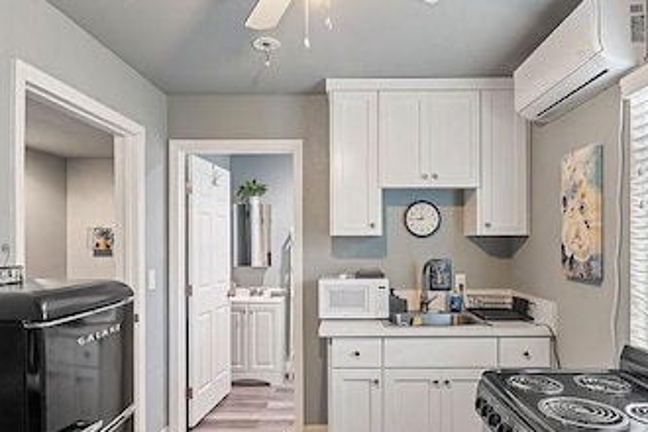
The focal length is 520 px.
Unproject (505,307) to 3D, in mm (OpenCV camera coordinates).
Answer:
(1242, 630, 3454)

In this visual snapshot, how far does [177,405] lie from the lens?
3.63 metres

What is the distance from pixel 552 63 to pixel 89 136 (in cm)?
383

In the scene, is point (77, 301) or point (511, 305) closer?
point (77, 301)

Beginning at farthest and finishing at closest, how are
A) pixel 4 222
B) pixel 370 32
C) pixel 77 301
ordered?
1. pixel 370 32
2. pixel 4 222
3. pixel 77 301

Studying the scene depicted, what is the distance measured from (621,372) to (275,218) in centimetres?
411

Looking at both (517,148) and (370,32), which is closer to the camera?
(370,32)

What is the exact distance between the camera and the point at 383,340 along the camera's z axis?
290cm

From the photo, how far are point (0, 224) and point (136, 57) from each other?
136 cm

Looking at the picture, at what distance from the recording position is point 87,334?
147 centimetres

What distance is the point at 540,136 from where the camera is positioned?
313 centimetres

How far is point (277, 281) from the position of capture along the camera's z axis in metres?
5.57

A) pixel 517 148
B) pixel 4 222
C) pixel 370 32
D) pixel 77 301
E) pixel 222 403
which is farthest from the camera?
pixel 222 403

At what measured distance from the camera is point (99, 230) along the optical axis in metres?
5.79

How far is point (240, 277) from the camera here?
5.55 meters

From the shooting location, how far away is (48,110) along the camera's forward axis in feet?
12.2

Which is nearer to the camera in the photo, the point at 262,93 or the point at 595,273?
the point at 595,273

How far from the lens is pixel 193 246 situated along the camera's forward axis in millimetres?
3848

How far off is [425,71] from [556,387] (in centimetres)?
208

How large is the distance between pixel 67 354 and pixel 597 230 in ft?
7.02

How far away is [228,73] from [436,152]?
137 cm

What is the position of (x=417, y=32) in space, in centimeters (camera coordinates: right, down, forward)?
(47, -89, 260)

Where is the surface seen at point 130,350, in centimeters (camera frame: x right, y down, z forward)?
(-66, 47, 178)
